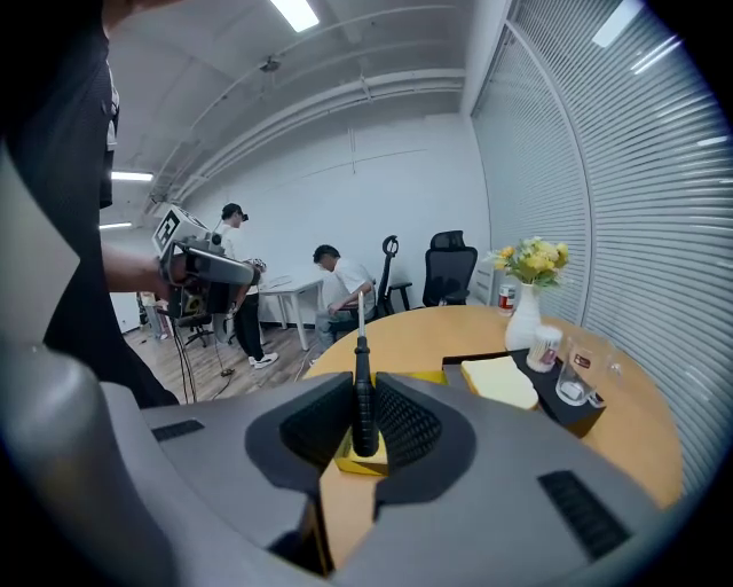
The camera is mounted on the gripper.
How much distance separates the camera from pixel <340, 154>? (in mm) 1880
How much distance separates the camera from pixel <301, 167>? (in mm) 2037
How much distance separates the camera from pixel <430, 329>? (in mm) 629
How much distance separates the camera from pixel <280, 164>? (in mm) 2107
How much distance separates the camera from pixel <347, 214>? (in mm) 2012
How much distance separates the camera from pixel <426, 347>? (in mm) 515
